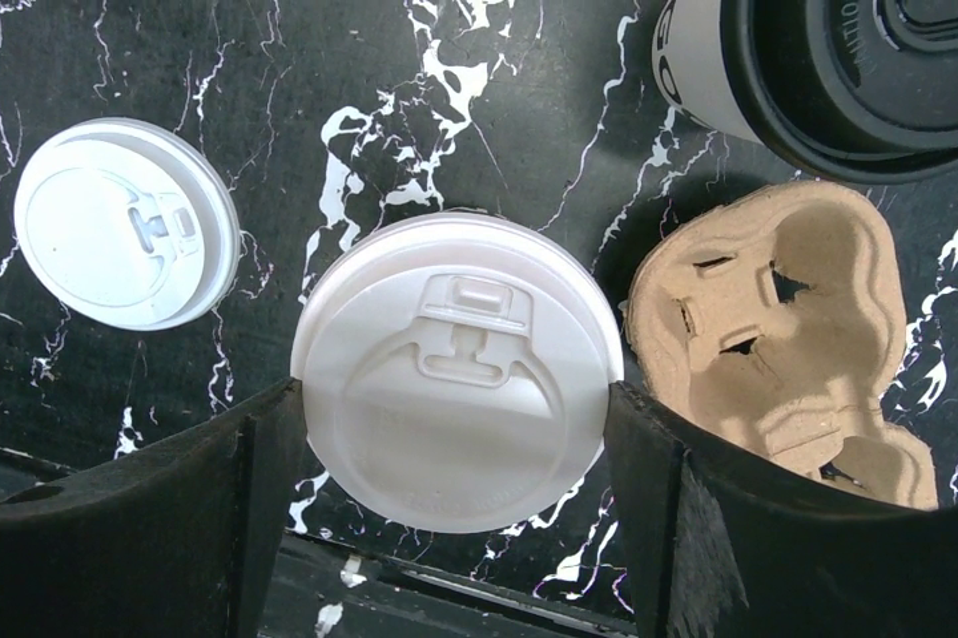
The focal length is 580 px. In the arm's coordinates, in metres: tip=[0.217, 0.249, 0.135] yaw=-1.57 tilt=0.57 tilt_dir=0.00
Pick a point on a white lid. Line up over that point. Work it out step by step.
White lid: at (457, 358)
Spot straight below the gripper: (453, 393)
Offset right in the picture ≈ 0.001 m
Offset up in the picture ≈ 0.009 m
Picture right, in the arm's axes = (cos(yaw), sin(yaw)) = (cos(-1.57), sin(-1.57)) = (0.001, -1.000)
Picture up, in the arm's axes = (-sin(yaw), cos(yaw)) = (1.000, 0.001)
Move = offset right * picture right + offset up * picture up = 0.001 * (0.001, -1.000) + 0.009 * (1.000, 0.001) = (0.009, -0.001) m
Goal = tip + move = (0.217, 0.249) + (0.009, -0.001) = (0.226, 0.248) m
Length of the move = sqrt(0.009^2 + (-0.001)^2) = 0.009 m
Lined up to begin with (within 0.02 m)? 0.009 < 0.02, so yes
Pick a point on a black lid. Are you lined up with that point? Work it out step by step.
Black lid: at (876, 92)
Spot straight below the gripper: (453, 393)
Offset right in the picture ≈ 0.097 m
Offset up in the picture ≈ 0.073 m
Picture right, in the arm's axes = (cos(yaw), sin(yaw)) = (cos(-1.57), sin(-1.57)) = (0.001, -1.000)
Picture up, in the arm's axes = (-sin(yaw), cos(yaw)) = (1.000, 0.001)
Move = offset right * picture right + offset up * picture up = 0.097 * (0.001, -1.000) + 0.073 * (1.000, 0.001) = (0.073, -0.097) m
Goal = tip + move = (0.217, 0.249) + (0.073, -0.097) = (0.290, 0.152) m
Length of the move = sqrt(0.073^2 + (-0.097)^2) = 0.121 m
Lined up (within 0.02 m)? 0.121 >= 0.02, so no
